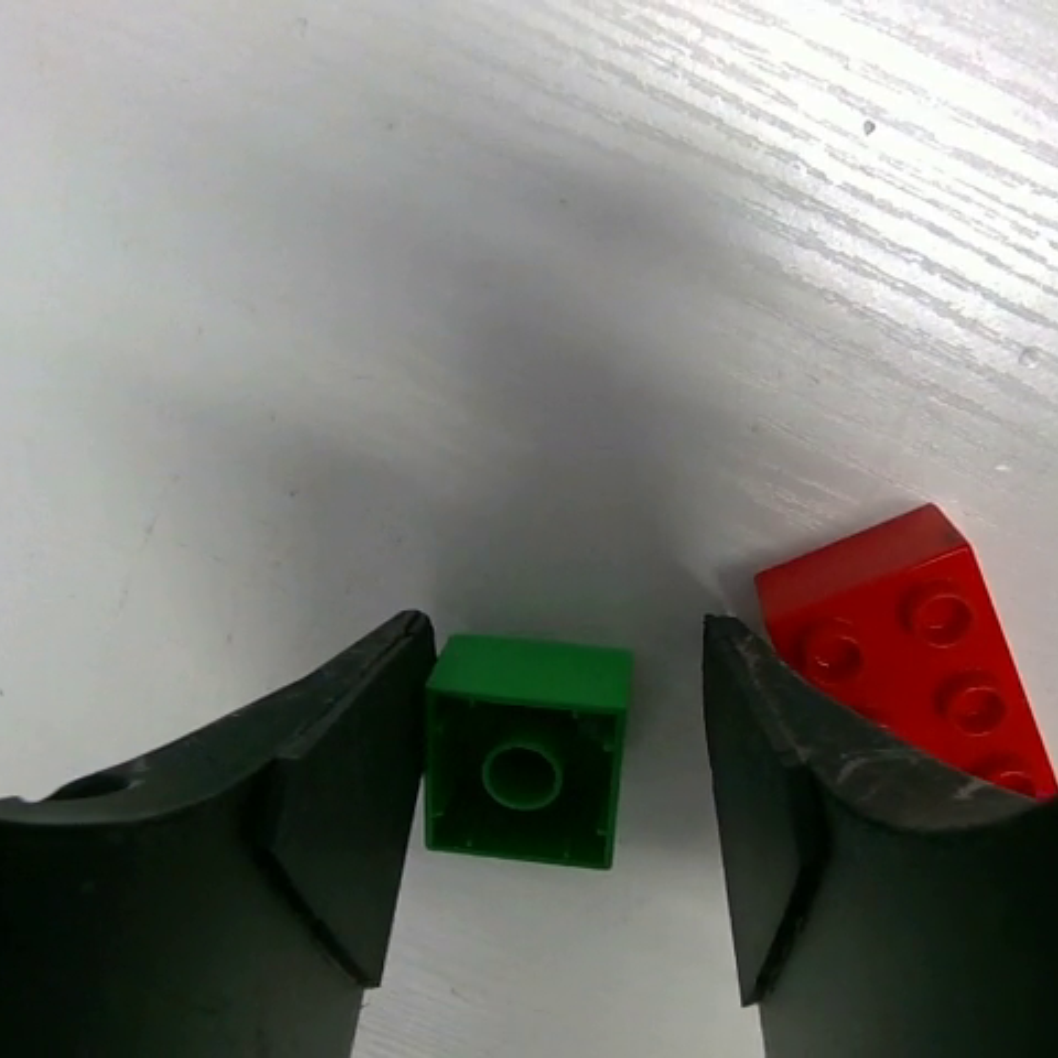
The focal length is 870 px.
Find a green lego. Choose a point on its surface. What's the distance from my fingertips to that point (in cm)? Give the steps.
Where the fingertips would meet: pixel (565, 635), depth ≈ 14.9 cm
Green lego: pixel (527, 715), depth ≈ 14.1 cm
Forward = object depth − fingertip depth = 14.1 − 14.9 = -0.8 cm
Right of the fingertips ≈ -0.6 cm
Down from the fingertips ≈ 1.2 cm
Total distance = √(forward² + right² + down²) = √((-0.8)² + (-0.6)² + 1.2²) = 1.6 cm
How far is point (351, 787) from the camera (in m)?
0.099
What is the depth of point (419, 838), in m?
0.172
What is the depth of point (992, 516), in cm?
14.0
